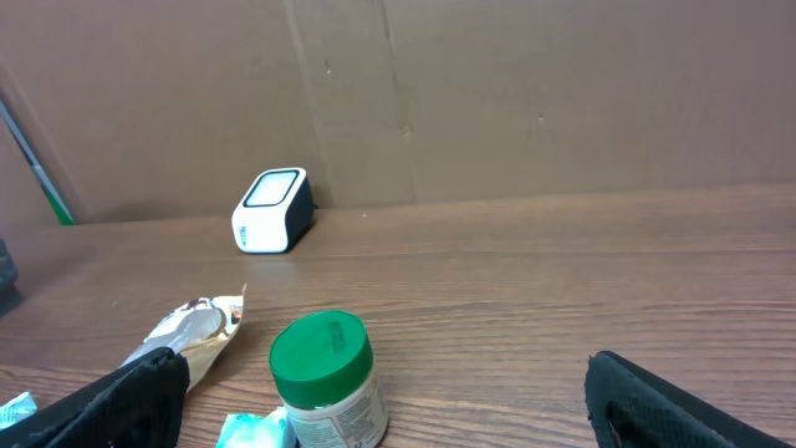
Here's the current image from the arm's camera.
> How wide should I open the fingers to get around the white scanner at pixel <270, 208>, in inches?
5.0 in
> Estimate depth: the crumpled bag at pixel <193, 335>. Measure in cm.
35.3 cm
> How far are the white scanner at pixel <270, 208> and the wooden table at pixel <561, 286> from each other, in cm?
39.1 cm
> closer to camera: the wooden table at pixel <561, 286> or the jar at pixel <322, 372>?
The jar
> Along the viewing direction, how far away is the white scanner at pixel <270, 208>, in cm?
57.1 cm
